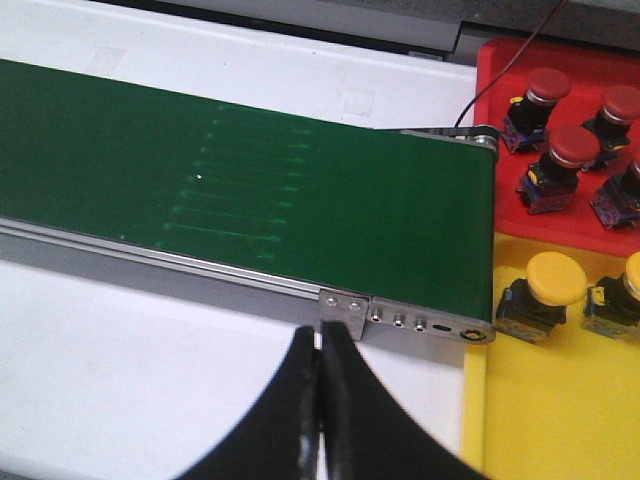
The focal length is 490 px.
which is nearer, the surface at (430, 113) or the surface at (183, 268)

surface at (183, 268)

If you stretched a string from the surface at (287, 318) straight to the surface at (542, 450), how long would it be? [mm] No need to be exact. Number only.

196

For this image, determine the depth of the surface at (542, 450). [mm] No need to be exact. Number only.

331

Need to know the nearer one: the surface at (81, 37) or the surface at (355, 322).

surface at (355, 322)

what depth is the surface at (165, 142) at
[mm] No need to be exact. Number only.

381

Where along the depth axis is the surface at (287, 318), counting from the camera? [mm] No need to be exact. Number only.

381

